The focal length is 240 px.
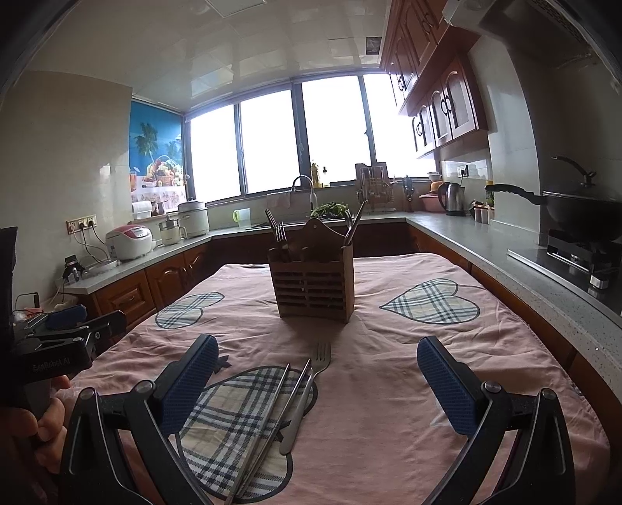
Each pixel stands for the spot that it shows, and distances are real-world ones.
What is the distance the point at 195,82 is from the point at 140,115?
2.010ft

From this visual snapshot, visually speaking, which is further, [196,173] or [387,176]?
[196,173]

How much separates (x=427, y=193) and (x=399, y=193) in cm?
27.5

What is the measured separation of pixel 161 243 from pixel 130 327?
2.875 ft

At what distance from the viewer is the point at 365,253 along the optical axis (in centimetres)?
158.0

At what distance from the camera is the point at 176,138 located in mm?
2061

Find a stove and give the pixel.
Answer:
(570,251)

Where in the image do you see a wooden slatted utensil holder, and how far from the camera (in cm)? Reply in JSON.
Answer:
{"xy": [314, 285], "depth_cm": 43.0}

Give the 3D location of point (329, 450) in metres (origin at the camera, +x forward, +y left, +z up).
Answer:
(0.183, -0.013, -0.179)

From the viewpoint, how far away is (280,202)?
2.12m

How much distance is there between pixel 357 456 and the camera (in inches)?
6.74

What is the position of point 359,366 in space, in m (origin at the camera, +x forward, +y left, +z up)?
(0.304, -0.059, -0.136)

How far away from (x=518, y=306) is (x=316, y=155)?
2197mm

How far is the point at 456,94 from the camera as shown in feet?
2.77

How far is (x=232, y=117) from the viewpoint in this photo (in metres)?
2.14

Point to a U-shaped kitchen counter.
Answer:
(505,248)

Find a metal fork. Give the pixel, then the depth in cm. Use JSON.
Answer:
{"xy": [307, 392], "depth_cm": 26.8}

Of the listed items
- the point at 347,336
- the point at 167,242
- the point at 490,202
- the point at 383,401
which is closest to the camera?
the point at 383,401

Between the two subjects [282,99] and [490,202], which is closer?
[490,202]

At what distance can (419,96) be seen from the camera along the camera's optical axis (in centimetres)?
126.0

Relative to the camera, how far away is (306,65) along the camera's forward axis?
168.2 cm
